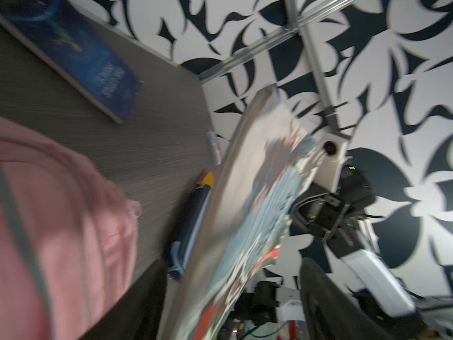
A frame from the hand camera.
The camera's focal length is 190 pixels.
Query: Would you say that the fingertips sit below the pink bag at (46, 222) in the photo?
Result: Yep.
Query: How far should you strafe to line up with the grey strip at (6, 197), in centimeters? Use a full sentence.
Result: Compared with the fingertips, the grey strip at (6, 197) sits off to the side by 19.5 cm left.
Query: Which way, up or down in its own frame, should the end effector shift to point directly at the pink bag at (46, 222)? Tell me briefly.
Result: It's down.
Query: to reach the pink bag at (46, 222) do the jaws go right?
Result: nope
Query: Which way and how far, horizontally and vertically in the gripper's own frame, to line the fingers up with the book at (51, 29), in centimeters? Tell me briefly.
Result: Move 28.6 cm left and 13.1 cm up.
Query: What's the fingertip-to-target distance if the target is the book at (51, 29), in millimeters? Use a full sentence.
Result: The gap from the gripper tips to the book at (51, 29) is around 439 mm.
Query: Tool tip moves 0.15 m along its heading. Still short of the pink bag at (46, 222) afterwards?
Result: nope
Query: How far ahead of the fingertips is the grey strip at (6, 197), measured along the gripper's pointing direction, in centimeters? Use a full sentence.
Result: Depth-wise, along the approach, the grey strip at (6, 197) lies in front of the fingers by 7.7 cm.
